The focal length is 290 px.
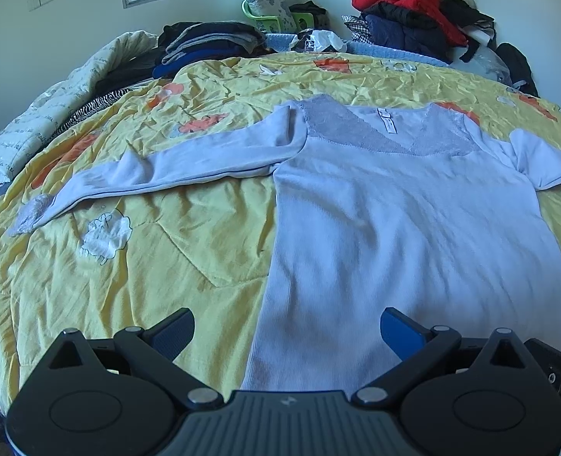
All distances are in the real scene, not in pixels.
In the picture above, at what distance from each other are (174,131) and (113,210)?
0.584ft

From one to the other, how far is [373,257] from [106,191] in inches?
11.05

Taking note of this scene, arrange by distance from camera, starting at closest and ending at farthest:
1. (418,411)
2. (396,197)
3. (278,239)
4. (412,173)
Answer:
(418,411), (278,239), (396,197), (412,173)

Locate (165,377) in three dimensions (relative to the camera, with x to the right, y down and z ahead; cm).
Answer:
(-3.0, 3.8, 6.3)

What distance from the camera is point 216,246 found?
0.235 meters

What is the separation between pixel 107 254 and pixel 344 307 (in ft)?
0.702

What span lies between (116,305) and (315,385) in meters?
0.163

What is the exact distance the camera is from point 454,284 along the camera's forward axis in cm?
18.7

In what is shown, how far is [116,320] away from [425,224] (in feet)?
0.882

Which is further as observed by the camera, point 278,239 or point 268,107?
point 268,107

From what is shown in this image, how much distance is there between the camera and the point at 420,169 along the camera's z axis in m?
0.287

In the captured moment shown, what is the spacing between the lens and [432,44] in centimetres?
118.5

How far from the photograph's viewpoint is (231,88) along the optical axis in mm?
505

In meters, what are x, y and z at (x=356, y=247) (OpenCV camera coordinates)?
(0.059, 0.015, 0.218)

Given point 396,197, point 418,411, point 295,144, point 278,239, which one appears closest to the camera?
point 418,411

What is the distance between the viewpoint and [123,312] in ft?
0.639

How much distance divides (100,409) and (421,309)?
19.2 centimetres

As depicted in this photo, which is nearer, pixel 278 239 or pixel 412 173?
pixel 278 239

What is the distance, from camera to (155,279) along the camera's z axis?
0.215m

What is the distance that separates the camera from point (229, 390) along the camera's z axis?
154 millimetres

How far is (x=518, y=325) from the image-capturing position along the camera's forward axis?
154 mm

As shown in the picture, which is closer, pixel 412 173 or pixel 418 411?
pixel 418 411

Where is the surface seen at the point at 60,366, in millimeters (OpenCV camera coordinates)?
(-70, 43, 63)
